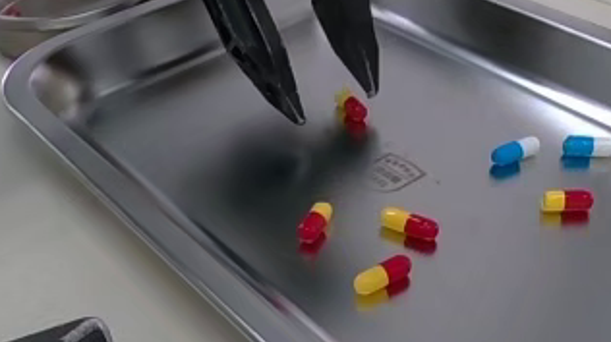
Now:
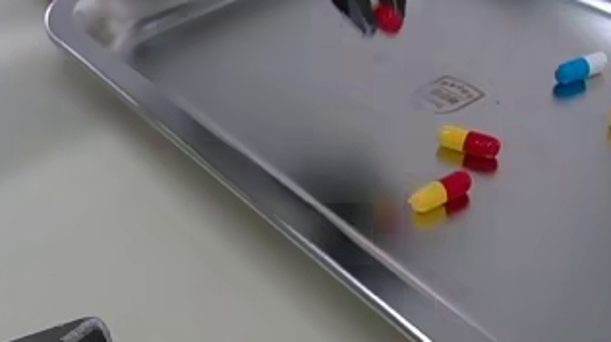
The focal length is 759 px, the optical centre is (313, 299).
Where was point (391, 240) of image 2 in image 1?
[333, 322]
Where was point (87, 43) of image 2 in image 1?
[41, 112]
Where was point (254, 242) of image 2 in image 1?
[201, 321]
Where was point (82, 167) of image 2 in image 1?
[33, 237]
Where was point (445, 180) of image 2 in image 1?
[387, 263]
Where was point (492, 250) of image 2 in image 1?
[428, 334]
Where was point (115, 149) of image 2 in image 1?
[66, 219]
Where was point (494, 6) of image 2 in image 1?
[436, 84]
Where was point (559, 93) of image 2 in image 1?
[495, 174]
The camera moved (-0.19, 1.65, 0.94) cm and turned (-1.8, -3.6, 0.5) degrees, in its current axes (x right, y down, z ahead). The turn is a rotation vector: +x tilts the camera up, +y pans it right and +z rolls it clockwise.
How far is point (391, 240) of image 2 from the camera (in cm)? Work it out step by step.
Same point in image 1: (333, 322)
Lens distortion: small
With the camera's turn undone = (333, 322) rotated by (1.8, 3.6, -0.5) degrees = (381, 298)
Shift in y = 298 - 240 = 58 px
Pixels from centre = 298 - 299 = -1 px
Depth = (focal length · move down - pixels from centre · move ahead) / shift = (759 · 1.65 - (-1) · 0.94) / 58 = (1252.35 - (-0.94)) / 58 = 1253.29 / 58 = 21.6 cm
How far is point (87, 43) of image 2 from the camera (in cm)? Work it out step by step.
Same point in image 1: (41, 112)
Lens distortion: small
With the camera's turn undone = (41, 112) rotated by (1.8, 3.6, -0.5) degrees = (90, 93)
Shift in y = 93 - 43 = 50 px
Pixels from centre = 93 - 299 = -206 px
Depth = (focal length · move down - pixels from centre · move ahead) / shift = (759 · 1.65 - (-206) · 0.94) / 50 = (1252.35 - (-193.64)) / 50 = 1445.99 / 50 = 28.9 cm
